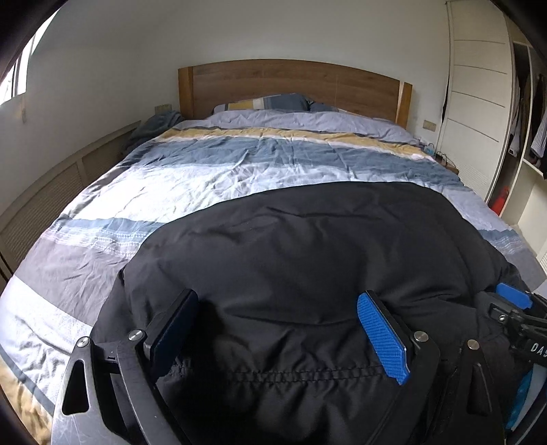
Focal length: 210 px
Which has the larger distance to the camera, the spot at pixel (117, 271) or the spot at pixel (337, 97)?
the spot at pixel (337, 97)

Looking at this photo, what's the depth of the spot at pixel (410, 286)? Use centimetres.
approx. 10.8 centimetres

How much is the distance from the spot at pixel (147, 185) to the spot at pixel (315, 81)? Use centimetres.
approx. 136.6 centimetres

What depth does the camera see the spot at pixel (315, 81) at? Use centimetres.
approx. 123.5 centimetres

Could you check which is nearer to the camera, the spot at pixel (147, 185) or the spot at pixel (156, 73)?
the spot at pixel (147, 185)

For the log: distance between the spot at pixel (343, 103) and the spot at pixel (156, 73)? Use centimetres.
approx. 153.0 centimetres

